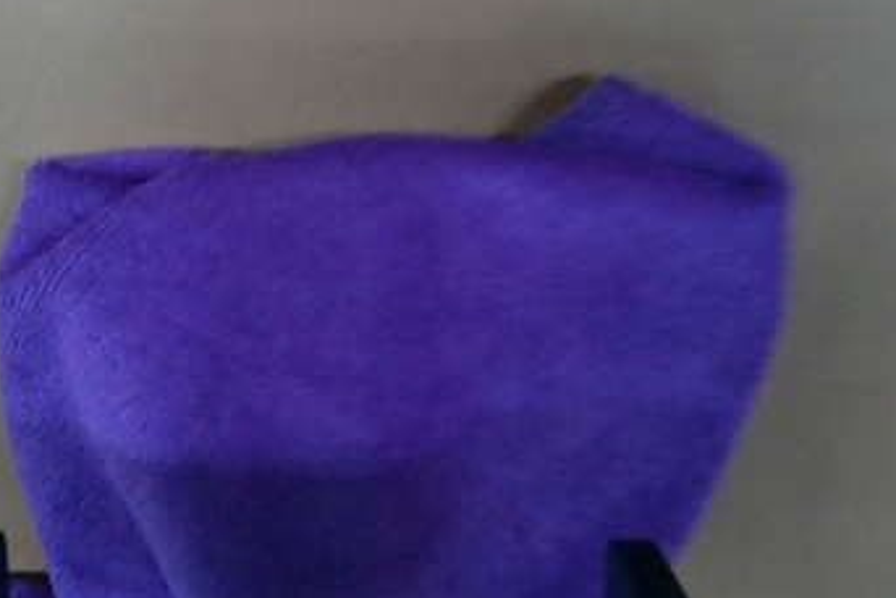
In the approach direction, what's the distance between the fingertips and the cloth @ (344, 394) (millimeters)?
Something like 11 mm.

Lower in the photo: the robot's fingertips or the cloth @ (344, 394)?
In the photo, the robot's fingertips appear lower than the cloth @ (344, 394).

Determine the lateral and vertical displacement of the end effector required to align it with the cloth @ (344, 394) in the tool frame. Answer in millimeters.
It's 4 mm to the right and 24 mm up.

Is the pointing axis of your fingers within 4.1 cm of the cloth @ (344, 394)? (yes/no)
Yes

